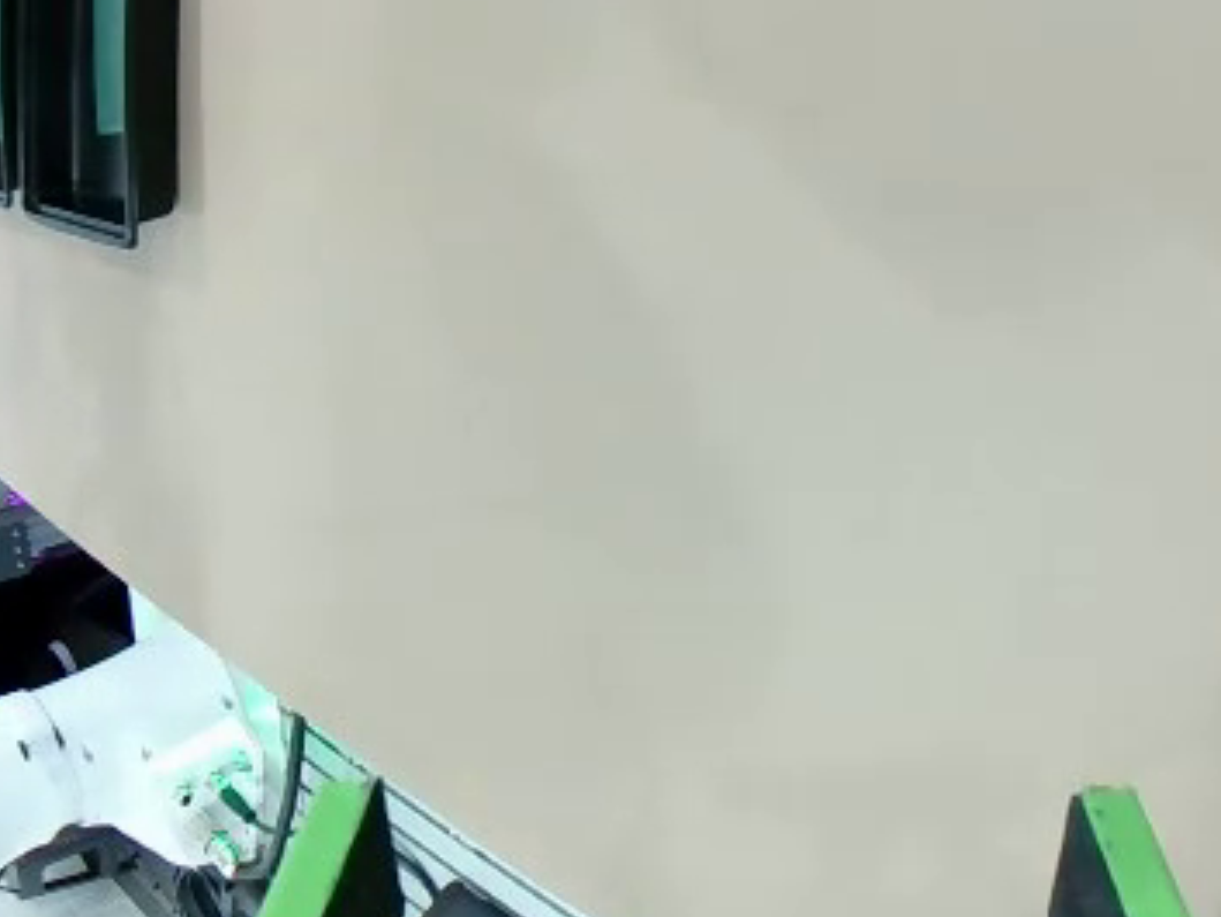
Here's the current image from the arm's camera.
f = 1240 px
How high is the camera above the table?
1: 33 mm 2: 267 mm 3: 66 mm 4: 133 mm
2
